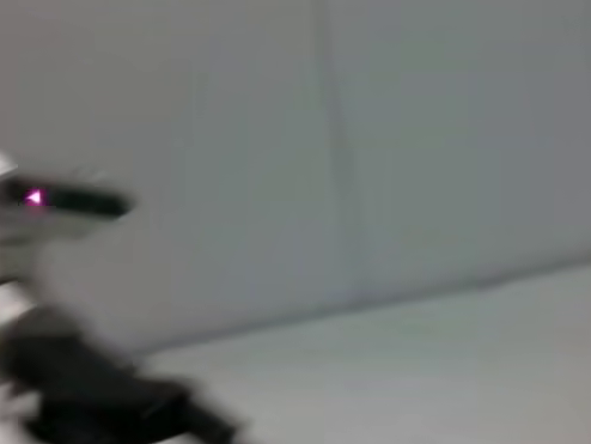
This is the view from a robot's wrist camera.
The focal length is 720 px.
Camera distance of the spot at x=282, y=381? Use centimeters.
72.4 centimeters.
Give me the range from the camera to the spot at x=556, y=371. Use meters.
0.666 meters.
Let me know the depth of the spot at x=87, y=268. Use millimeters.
826 millimeters.
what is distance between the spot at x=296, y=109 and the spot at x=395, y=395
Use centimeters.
36.6 centimeters.
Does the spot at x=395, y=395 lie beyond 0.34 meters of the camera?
Yep.
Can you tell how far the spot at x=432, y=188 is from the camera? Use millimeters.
934 millimeters.
